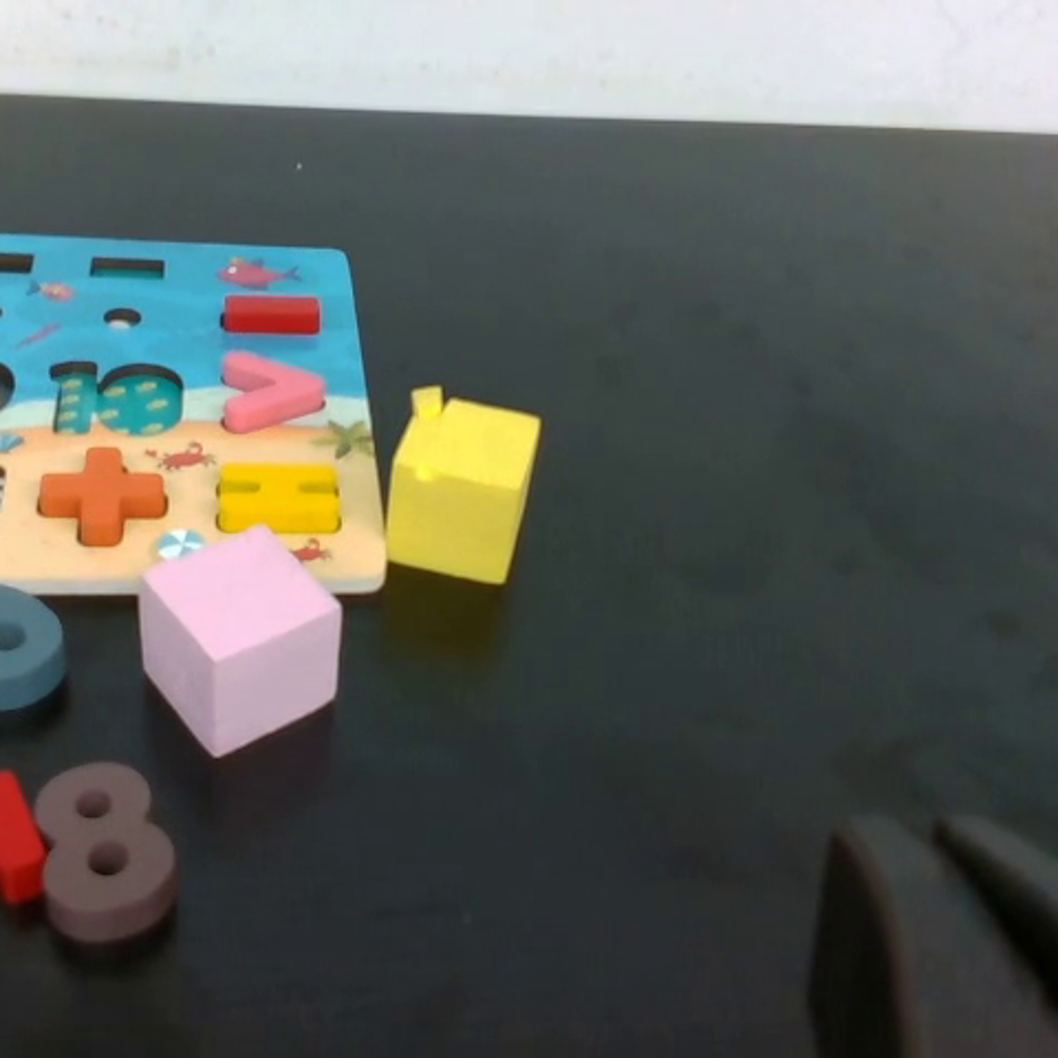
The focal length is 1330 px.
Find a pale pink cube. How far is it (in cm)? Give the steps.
Position in the image: (243, 629)
Endpoints: (199, 551), (285, 723)
Size in pixels = √((285 - 199)² + (723 - 551)²) = 192 px
Physical size ≈ 4.1 cm
Depth = focal length × physical size / size in pixels = 1330 × 4.1 / 192 = 28.4 cm
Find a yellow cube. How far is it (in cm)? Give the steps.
Position in the image: (463, 463)
Endpoints: (439, 572), (477, 405)
Size in pixels = √((477 - 439)² + (572 - 405)²) = 171 px
Physical size ≈ 4.4 cm
Depth = focal length × physical size / size in pixels = 1330 × 4.4 / 171 = 34.2 cm
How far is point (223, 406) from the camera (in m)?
0.375
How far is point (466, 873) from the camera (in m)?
0.261
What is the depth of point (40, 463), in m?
0.345
